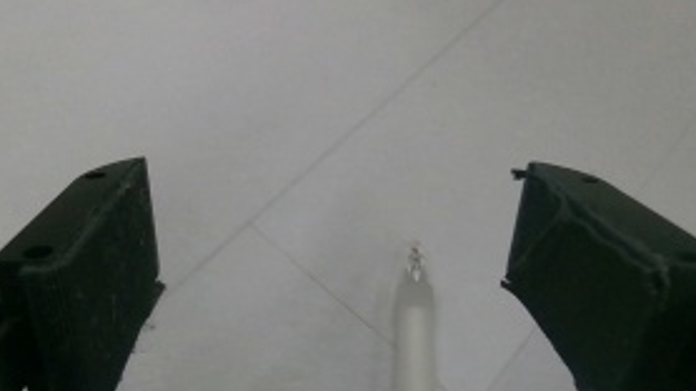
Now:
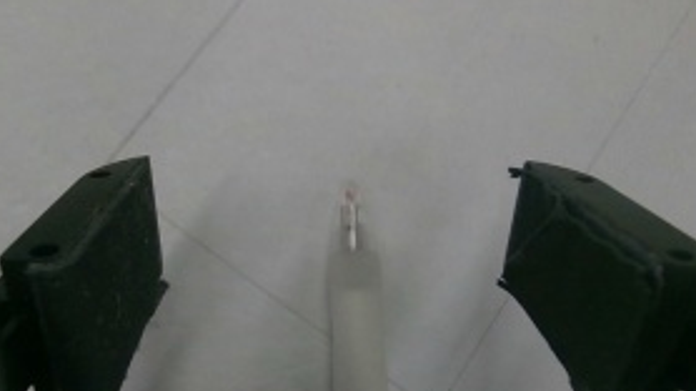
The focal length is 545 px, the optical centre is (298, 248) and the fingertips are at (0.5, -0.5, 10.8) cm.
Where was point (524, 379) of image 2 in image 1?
[553, 388]
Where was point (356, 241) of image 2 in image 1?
[419, 276]
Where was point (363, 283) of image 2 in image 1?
[420, 303]
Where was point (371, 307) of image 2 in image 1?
[426, 319]
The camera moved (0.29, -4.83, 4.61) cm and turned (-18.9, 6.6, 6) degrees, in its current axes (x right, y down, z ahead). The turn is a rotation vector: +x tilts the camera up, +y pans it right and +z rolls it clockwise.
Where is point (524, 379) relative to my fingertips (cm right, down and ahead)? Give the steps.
In image 1: (553, 388)
Lens distortion: small
Corrected for the turn = (553, 388) rotated by (18.9, -6.6, -6) degrees = (479, 181)
Disparity in y = 181 - 379 = -198 px
Pixels from centre = 181 - 248 = -67 px
Depth = (focal length × move down - pixels from centre × move ahead) / disparity = (545 × (-4.83) - (-67) × 4.61) / (-198) = (-2632.35 - (-308.87)) / (-198) = -2323.48 / (-198) = 11.7 cm
Right of the camera = (x - centre x) × depth / focal length = (524 - 298) × 11.7 / 545 = 4.9 cm
Down from the camera = (y - centre y) × depth / focal length = (379 - 248) × 11.7 / 545 = 2.8 cm
Offset = (right, down, depth) - fingertips = (4.9, 2.8, 11.7) - (0.5, -0.5, 10.8) = (4.4, 3.3, 0.9) cm
Is that point where the fingertips would close? no
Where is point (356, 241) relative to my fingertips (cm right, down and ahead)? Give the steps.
In image 1: (419, 276)
Lens distortion: small
Corrected for the turn = (419, 276) rotated by (18.9, -6.6, -6) degrees = (350, 83)
Disparity in y = 83 - 241 = -158 px
Pixels from centre = 83 - 248 = -165 px
Depth = (focal length × move down - pixels from centre × move ahead) / disparity = (545 × (-4.83) - (-165) × 4.61) / (-158) = (-2632.35 - (-760.65)) / (-158) = -1871.7 / (-158) = 11.8 cm
Right of the camera = (x - centre x) × depth / focal length = (356 - 298) × 11.8 / 545 = 1.3 cm
Down from the camera = (y - centre y) × depth / focal length = (241 - 248) × 11.8 / 545 = -0.2 cm
Offset = (right, down, depth) - fingertips = (1.3, -0.2, 11.8) - (0.5, -0.5, 10.8) = (0.8, 0.3, 1.0) cm
Is that point where the fingertips would close? maybe
